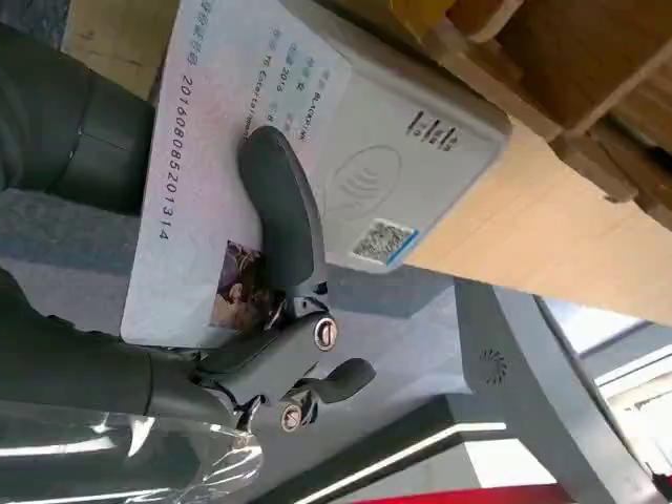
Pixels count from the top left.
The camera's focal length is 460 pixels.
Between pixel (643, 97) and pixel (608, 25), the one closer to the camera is pixel (608, 25).
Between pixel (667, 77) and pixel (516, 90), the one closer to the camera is pixel (516, 90).
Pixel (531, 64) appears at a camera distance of 4.1 inches.
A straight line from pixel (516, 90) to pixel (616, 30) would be 0.9 inches long.
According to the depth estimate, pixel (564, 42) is 4.0 inches from the camera.
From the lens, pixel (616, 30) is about 3.7 inches away.
